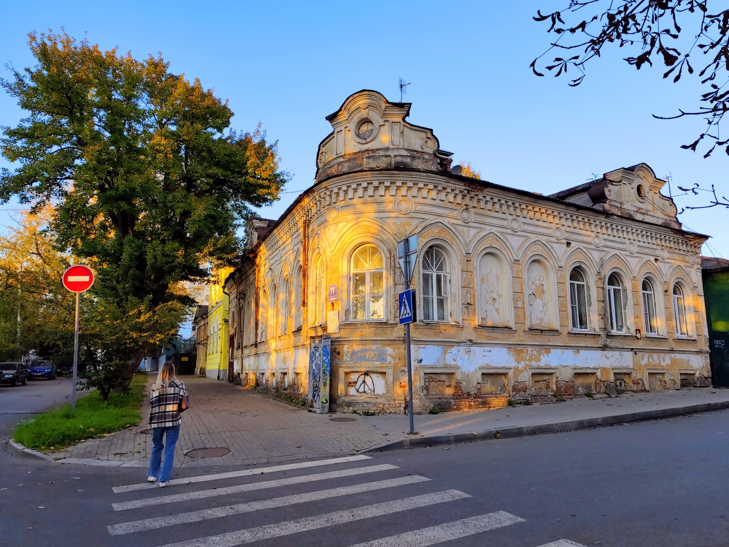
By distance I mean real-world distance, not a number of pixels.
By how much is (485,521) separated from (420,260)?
10.3m

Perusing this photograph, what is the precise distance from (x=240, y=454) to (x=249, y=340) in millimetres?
18130

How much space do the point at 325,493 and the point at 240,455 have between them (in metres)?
2.97

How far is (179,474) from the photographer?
299 inches

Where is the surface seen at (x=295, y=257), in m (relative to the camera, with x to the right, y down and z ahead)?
(-2.56, -0.60, 18.71)

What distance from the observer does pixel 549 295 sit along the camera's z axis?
1738 centimetres

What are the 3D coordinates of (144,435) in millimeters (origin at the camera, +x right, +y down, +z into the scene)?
(-4558, 3350, 10506)

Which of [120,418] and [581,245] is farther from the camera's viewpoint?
[581,245]

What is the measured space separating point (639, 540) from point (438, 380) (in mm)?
9669

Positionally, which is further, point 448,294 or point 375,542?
point 448,294

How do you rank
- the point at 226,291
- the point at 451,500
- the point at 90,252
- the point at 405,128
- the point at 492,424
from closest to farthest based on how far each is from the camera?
1. the point at 451,500
2. the point at 492,424
3. the point at 405,128
4. the point at 90,252
5. the point at 226,291

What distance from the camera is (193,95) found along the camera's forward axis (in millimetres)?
19600

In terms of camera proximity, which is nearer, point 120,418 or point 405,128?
point 120,418

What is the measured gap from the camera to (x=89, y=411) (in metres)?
12.2

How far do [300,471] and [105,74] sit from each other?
17618 mm

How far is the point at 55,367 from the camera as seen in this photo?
13520 millimetres

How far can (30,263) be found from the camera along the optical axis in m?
31.4

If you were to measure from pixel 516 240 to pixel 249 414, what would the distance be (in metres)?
10.1

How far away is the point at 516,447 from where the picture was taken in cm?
954

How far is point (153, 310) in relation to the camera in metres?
16.8

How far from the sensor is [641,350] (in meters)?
19.4

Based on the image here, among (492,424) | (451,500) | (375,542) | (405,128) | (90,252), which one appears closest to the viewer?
(375,542)

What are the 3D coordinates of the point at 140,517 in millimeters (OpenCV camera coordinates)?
(-2406, 2617, 5463)
